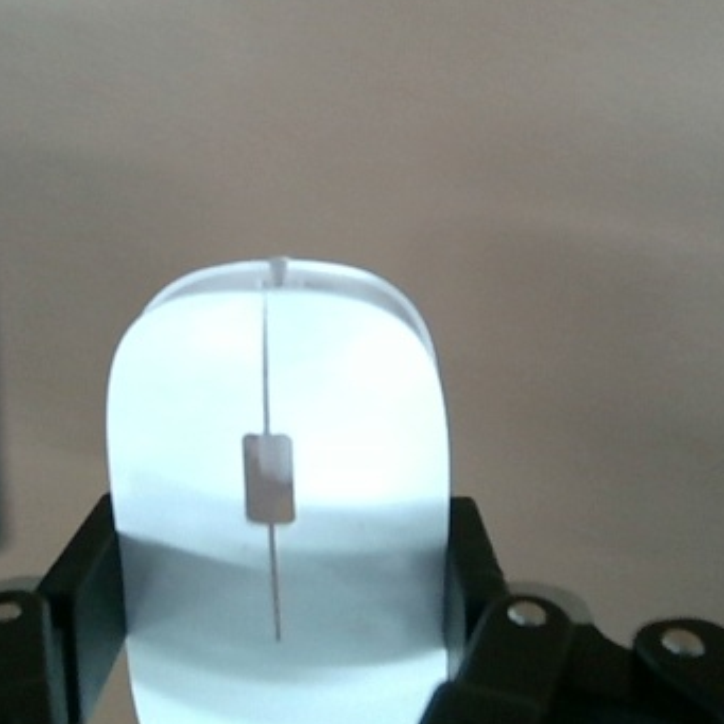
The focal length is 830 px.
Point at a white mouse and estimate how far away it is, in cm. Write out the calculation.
Location: (277, 438)
Endpoints: (113, 505), (446, 505)
Span in pixels = 446 − 113 = 333 px
Real span ≈ 5.5 cm
Distance from the camera = focal length × real span / span in pixels = 830 × 5.5 / 333 = 13.7 cm
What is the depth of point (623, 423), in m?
0.305
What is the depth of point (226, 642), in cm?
13.9
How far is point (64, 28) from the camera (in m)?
0.294
